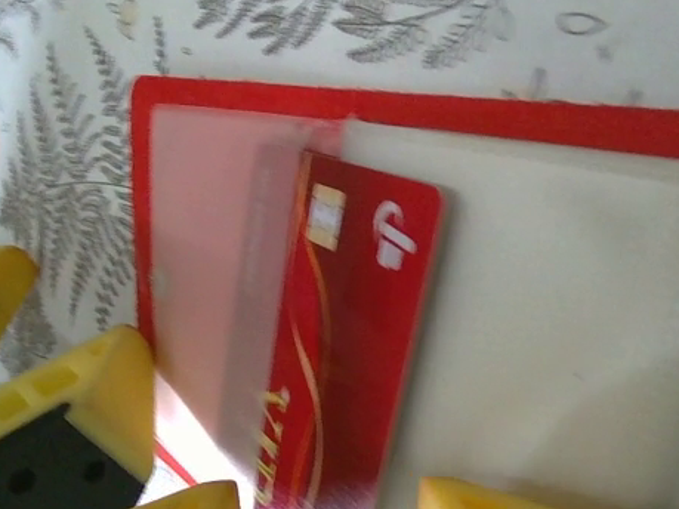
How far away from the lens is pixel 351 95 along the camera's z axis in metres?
0.114

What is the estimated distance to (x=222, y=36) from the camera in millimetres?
143

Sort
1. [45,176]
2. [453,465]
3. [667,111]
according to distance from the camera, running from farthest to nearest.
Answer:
[45,176]
[453,465]
[667,111]

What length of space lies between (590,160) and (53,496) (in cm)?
13.1

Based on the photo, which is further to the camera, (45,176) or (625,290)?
(45,176)

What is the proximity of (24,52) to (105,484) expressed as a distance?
0.174 m

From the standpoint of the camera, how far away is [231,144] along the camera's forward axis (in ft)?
0.434

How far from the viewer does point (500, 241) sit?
92 millimetres

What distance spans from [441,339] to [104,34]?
149 millimetres

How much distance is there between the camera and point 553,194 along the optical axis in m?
0.088

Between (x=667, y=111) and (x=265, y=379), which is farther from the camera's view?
(x=265, y=379)

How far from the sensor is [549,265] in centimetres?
8.7

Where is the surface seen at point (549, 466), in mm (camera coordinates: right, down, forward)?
(33, 33, 89)

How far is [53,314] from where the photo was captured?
8.57 inches

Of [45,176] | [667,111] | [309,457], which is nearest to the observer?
[667,111]

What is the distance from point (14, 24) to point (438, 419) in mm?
230

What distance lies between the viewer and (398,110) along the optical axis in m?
0.107

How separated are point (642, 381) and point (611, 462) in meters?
0.013

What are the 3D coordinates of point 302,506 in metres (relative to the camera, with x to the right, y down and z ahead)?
(-0.008, 0.055, 0.123)

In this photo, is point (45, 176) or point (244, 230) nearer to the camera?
point (244, 230)

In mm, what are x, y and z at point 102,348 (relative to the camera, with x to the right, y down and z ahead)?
(-63, 25, 152)

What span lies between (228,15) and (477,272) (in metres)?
0.091

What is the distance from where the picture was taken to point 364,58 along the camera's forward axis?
114 mm
